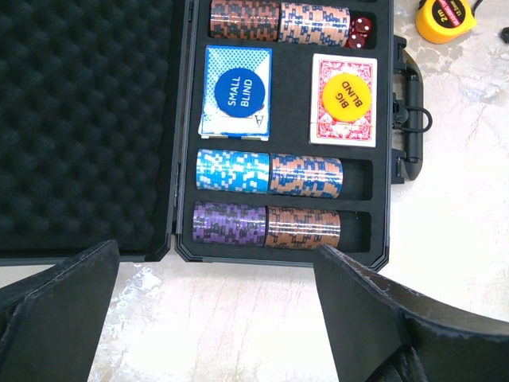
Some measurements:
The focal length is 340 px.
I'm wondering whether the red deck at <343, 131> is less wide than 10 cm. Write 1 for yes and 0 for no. 1
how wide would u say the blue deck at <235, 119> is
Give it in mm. 65 mm.
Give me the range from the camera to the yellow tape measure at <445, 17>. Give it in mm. 394 mm.
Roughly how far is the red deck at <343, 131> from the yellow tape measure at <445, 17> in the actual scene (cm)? 20.8 cm.
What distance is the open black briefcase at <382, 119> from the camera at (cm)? 34.6 cm.
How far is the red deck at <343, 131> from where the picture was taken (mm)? 337 mm.
